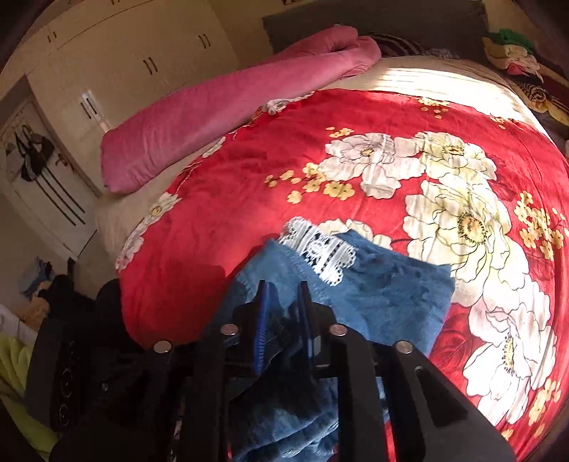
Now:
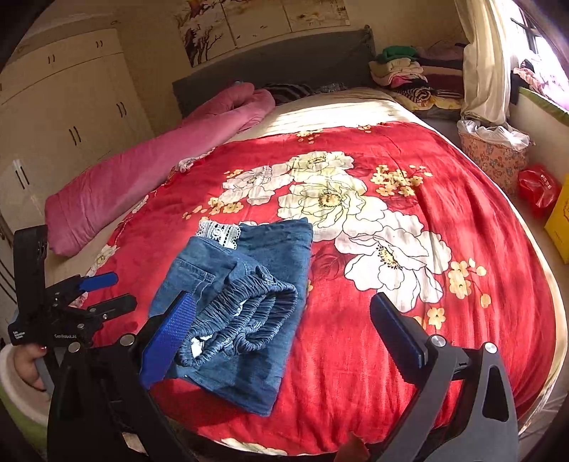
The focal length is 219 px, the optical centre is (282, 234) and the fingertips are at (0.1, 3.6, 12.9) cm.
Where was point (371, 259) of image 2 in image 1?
[495, 353]
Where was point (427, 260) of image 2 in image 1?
[535, 369]
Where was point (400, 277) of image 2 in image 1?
[507, 385]
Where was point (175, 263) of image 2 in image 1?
[238, 282]
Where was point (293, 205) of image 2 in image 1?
[426, 218]
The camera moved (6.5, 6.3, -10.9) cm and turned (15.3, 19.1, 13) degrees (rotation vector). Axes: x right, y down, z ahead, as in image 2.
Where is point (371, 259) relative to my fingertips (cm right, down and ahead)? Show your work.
Same point in image 1: (495, 353)
Lens distortion: too large to triangulate
Depth by eye ≈ 23.6 cm
Right of the camera ≈ 10.2 cm
Down from the camera ≈ 2.9 cm
From the fingertips = (right, down, depth) − fingertips = (10.2, 2.9, 23.6) − (0.1, 3.6, 12.9) = (10.1, -0.7, 10.7) cm
If I closed now, would that point be between the fingertips? no
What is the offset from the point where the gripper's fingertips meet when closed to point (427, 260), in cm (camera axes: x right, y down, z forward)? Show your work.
Same point in image 1: (535, 369)
Lens distortion: too large to triangulate
Depth by eye ≈ 21.2 cm
Right of the camera ≈ 16.9 cm
Down from the camera ≈ 3.1 cm
From the fingertips = (right, down, depth) − fingertips = (16.9, 3.1, 21.2) − (0.1, 3.6, 12.9) = (16.8, -0.5, 8.3) cm
If I closed now, would that point be between the fingertips? no
